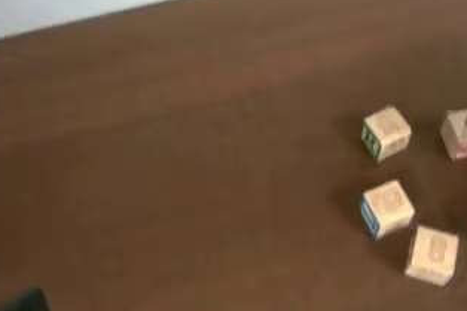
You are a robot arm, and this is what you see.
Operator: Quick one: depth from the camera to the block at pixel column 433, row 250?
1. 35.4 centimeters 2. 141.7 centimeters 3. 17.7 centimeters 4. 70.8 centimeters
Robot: 1.
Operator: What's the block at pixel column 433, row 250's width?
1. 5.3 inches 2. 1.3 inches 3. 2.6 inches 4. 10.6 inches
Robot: 2.
